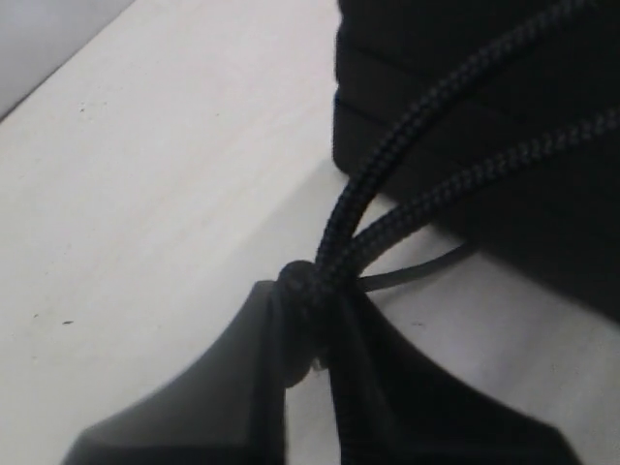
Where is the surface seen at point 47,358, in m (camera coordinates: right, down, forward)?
(-0.144, 0.082, 0.266)

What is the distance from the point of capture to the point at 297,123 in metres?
0.31

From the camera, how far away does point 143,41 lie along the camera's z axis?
14.06 inches

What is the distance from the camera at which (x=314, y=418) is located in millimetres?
239

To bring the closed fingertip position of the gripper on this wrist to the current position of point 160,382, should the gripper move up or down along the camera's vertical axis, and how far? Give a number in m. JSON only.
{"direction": "down", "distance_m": 0.059}

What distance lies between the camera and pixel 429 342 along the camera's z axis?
0.811 feet

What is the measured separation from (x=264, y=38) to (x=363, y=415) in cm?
31.9

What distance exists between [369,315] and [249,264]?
7.31 inches

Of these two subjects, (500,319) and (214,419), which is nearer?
(214,419)

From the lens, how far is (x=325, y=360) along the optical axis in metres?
0.12

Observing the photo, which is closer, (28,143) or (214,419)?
(214,419)

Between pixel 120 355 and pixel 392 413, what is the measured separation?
238mm

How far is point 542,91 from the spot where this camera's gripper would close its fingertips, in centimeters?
10.4

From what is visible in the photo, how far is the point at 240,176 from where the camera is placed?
0.986 feet

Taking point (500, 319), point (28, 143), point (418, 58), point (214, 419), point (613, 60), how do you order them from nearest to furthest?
point (214, 419) < point (613, 60) < point (418, 58) < point (500, 319) < point (28, 143)

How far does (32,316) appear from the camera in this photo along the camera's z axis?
0.912 ft

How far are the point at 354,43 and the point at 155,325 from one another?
18.5 cm

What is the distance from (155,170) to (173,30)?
118mm

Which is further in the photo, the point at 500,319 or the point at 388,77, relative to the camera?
the point at 500,319

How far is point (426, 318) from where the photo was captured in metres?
0.25

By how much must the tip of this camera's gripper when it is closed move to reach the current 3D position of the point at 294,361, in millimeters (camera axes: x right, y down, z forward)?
(-5, 7, 5)

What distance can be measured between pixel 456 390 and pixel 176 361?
0.22 metres

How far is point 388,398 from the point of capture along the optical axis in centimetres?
6.6

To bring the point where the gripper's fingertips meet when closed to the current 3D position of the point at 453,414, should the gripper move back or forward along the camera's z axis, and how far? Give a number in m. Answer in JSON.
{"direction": "back", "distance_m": 0.059}

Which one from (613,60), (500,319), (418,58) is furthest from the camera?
(500,319)

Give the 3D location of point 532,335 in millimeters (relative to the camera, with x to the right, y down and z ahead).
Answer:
(113, 63, 243)

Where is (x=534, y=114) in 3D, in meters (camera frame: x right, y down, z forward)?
(0.075, -0.032, 0.160)
